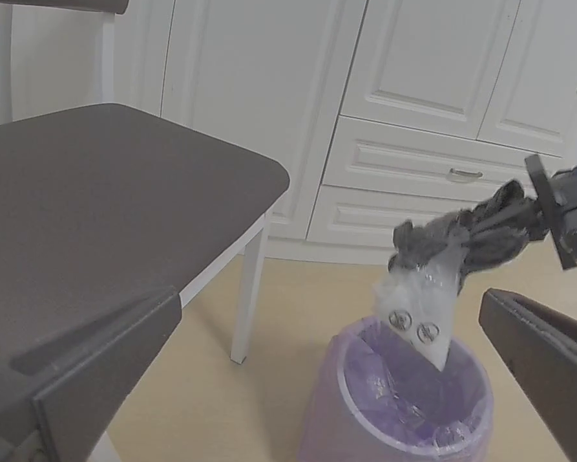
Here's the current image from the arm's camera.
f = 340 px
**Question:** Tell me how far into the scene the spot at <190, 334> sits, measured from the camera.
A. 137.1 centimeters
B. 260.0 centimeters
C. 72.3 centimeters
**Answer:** C.

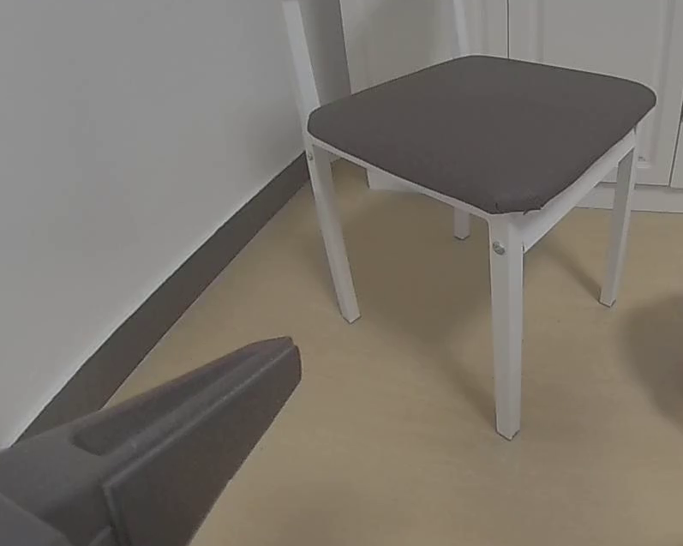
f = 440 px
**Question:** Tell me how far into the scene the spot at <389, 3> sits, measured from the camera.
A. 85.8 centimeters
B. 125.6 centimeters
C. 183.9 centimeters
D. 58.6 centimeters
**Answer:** A.

